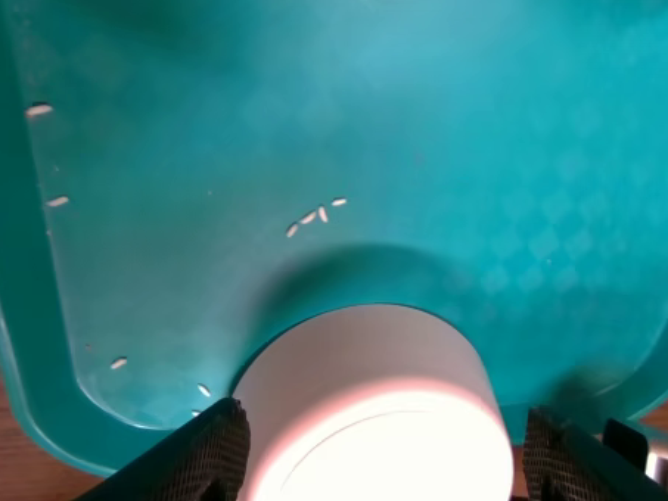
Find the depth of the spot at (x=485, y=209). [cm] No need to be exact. 18
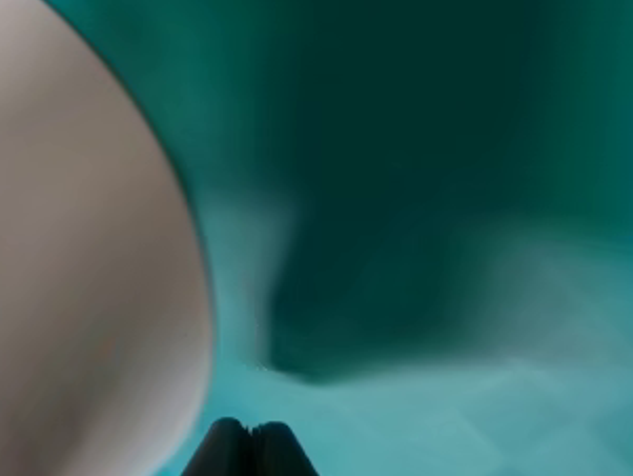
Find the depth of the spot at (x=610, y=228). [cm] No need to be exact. 9
